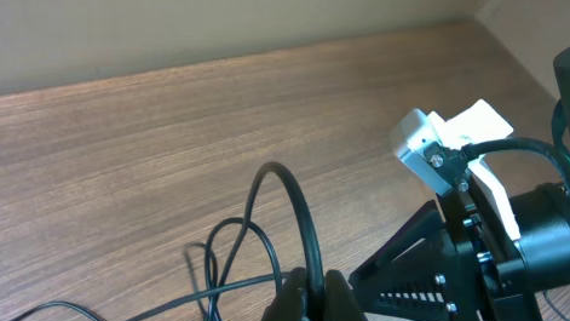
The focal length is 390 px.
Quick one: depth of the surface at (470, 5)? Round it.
I'd estimate 85cm.
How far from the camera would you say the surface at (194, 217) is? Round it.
Somewhere near 46cm.
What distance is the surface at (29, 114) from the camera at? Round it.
The depth is 48cm.
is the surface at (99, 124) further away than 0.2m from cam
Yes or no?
Yes.
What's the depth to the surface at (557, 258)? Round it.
About 19cm.
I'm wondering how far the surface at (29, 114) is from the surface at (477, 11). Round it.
roughly 91cm
